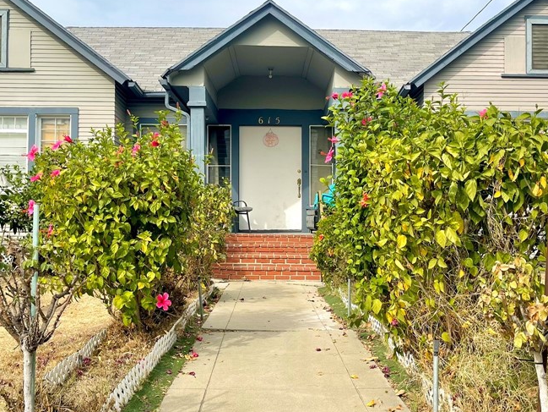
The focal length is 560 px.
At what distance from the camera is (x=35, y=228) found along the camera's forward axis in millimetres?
3356

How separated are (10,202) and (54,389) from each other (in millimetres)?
7587

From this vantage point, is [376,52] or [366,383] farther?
[376,52]

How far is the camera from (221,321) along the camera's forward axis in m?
6.88

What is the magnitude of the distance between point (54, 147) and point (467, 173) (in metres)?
4.14

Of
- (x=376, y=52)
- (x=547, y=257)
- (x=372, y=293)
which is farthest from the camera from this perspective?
(x=376, y=52)

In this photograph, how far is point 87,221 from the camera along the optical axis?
5.01 m

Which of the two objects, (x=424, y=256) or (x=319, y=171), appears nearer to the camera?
(x=424, y=256)

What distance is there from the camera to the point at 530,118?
338 centimetres

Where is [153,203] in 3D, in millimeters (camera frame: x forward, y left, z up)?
(5041, 1084, 24)

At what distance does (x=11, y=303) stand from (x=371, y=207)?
2778 millimetres

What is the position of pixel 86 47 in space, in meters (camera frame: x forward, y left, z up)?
(11.53, 3.84, 3.24)

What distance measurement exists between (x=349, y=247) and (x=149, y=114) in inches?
328

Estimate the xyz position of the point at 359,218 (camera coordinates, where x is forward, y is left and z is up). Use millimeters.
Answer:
(5568, -861, -127)

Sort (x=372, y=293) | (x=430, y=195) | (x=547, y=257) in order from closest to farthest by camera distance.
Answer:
1. (x=547, y=257)
2. (x=430, y=195)
3. (x=372, y=293)

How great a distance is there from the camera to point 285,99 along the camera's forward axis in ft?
43.9

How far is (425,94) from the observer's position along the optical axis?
11814 millimetres

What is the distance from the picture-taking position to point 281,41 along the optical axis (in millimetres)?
10887

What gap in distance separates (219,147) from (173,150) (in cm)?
783

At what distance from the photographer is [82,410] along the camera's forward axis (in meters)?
3.41

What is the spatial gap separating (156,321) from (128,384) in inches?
66.0

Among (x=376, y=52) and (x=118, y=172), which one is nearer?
(x=118, y=172)

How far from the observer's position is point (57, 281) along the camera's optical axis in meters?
3.65
